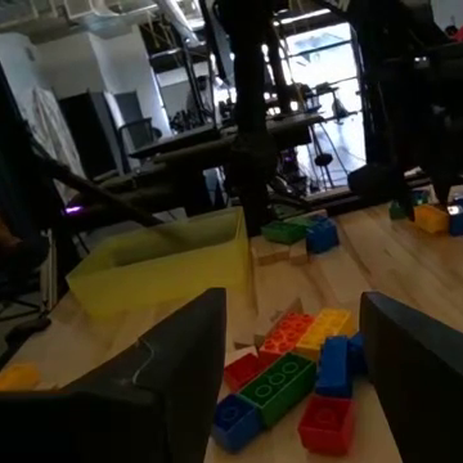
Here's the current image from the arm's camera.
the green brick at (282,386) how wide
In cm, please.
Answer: 3.7
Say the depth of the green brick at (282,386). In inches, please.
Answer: 13.0
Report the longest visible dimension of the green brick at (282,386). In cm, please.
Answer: 6.0
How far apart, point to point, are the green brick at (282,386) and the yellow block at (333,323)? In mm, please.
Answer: 96
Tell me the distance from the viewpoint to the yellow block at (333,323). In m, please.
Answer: 0.403
